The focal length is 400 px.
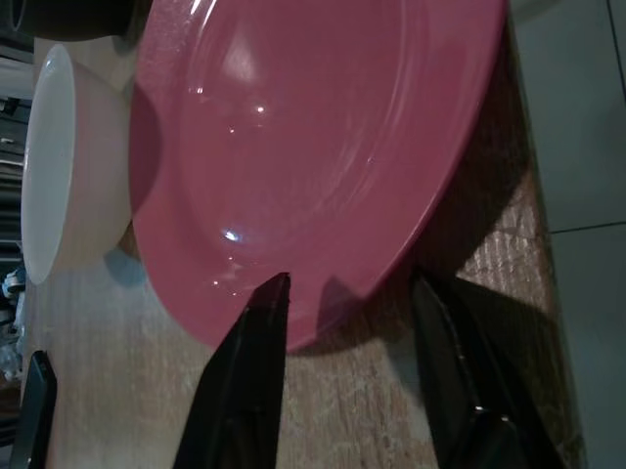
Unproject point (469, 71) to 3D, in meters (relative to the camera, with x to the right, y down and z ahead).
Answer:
(0.032, -0.035, 0.086)

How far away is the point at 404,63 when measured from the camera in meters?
0.110

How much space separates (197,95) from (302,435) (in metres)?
0.165

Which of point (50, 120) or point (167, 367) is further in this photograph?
point (50, 120)

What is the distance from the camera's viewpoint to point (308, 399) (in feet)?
0.470

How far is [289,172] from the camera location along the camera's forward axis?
0.150 metres

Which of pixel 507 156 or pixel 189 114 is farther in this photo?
pixel 189 114

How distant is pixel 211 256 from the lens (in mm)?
181

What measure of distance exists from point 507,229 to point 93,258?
23.0cm

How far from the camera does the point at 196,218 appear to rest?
196mm

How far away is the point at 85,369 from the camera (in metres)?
0.347

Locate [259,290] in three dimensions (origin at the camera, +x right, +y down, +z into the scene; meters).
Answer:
(-0.014, 0.013, 0.098)

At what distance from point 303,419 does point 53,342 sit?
422 millimetres

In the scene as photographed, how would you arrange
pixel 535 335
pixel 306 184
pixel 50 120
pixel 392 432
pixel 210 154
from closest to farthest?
pixel 535 335
pixel 392 432
pixel 306 184
pixel 210 154
pixel 50 120

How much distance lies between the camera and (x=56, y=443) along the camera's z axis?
15.64 inches

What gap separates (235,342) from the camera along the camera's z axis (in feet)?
0.260

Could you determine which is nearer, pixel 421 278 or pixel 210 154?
pixel 421 278

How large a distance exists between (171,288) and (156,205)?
4.9 centimetres

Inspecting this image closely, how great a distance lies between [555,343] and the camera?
8.9 cm

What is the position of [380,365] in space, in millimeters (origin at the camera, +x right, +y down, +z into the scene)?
(18, 39, 122)

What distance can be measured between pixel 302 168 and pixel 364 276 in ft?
0.185

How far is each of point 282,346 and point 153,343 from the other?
0.613 feet

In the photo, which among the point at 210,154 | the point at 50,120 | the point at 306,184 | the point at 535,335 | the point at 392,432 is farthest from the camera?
the point at 50,120
